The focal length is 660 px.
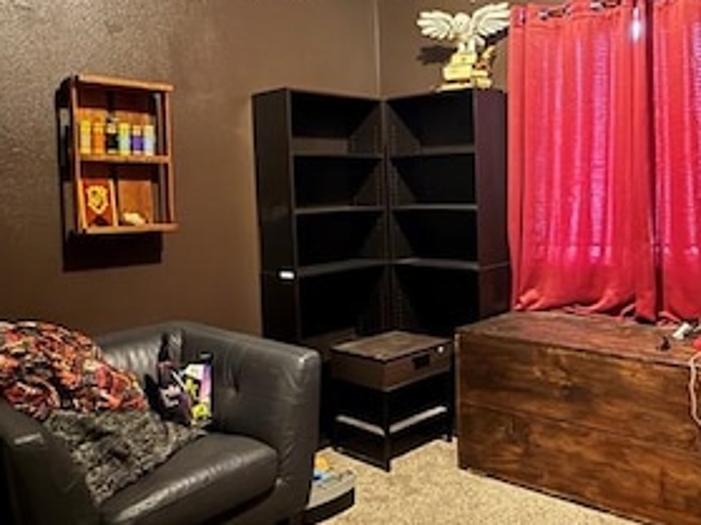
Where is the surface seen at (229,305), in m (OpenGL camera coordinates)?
(-0.55, -0.20, -3.41)

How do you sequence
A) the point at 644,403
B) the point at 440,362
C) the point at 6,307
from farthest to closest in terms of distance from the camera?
the point at 440,362 > the point at 6,307 > the point at 644,403

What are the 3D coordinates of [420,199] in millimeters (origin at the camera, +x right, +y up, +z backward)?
(429, 366, -3717)

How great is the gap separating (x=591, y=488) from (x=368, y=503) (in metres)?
0.91

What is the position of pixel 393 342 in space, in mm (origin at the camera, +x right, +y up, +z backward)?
(244, -390, -3314)

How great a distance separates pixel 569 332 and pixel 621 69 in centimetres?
118

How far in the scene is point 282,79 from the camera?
3.49m

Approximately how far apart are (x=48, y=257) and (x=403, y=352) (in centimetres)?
150

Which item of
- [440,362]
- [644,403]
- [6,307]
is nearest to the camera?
[644,403]

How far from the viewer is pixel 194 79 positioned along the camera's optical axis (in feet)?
10.5

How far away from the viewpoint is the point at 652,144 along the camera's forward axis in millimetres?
2662

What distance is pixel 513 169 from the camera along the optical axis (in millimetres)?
3175

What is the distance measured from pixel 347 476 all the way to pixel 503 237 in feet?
4.42

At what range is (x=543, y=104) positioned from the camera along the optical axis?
2998 millimetres

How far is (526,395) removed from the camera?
2.69 m

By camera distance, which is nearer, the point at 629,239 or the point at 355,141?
the point at 629,239

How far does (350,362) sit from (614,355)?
1278 mm

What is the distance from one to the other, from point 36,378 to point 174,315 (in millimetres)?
977

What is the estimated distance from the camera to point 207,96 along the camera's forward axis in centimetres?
324

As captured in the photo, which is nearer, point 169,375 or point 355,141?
point 169,375

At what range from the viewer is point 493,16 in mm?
3135

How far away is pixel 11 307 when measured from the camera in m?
2.79
